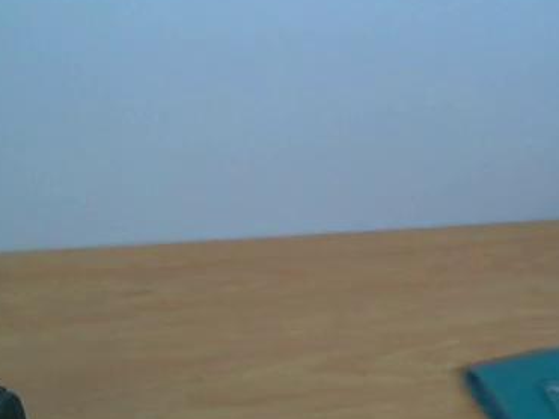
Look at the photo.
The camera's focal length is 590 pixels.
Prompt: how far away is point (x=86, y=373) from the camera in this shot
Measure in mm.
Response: 434 millimetres.

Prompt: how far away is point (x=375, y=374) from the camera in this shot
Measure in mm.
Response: 473 millimetres.

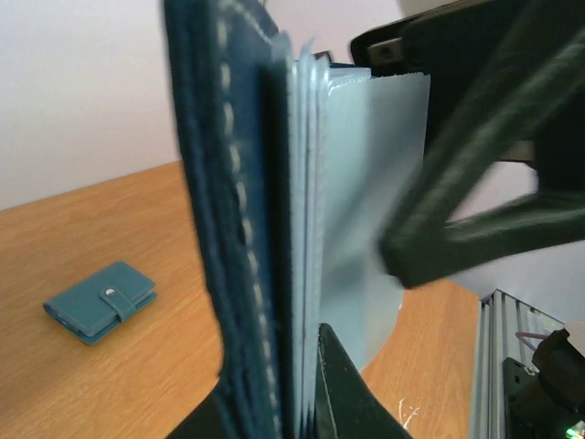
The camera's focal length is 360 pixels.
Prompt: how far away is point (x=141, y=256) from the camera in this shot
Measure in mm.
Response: 531 millimetres.

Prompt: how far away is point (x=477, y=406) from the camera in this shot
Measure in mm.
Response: 481 millimetres.

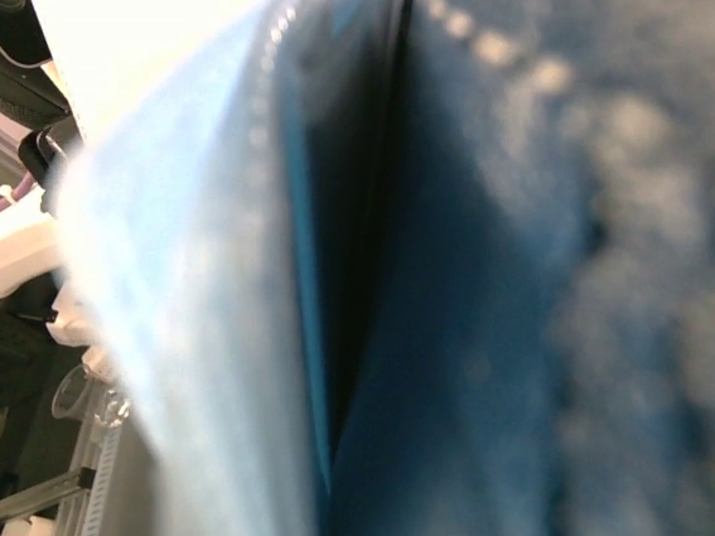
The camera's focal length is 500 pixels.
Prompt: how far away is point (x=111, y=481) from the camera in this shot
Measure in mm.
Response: 737 millimetres.

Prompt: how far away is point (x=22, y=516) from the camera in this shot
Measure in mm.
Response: 796 millimetres.

